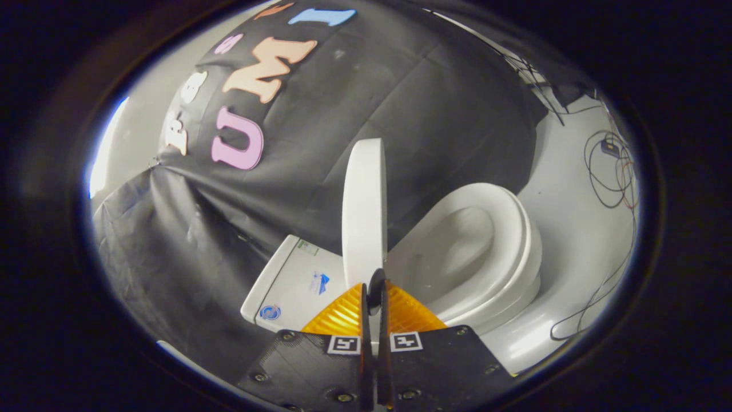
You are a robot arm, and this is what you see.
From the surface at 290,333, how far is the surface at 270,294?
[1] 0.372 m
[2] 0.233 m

1

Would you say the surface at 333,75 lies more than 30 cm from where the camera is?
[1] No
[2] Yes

2

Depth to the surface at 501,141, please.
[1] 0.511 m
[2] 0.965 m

1

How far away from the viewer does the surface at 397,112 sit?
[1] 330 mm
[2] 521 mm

2

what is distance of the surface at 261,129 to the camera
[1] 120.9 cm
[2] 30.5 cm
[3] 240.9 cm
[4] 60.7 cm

4

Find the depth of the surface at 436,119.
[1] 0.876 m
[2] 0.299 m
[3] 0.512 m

3

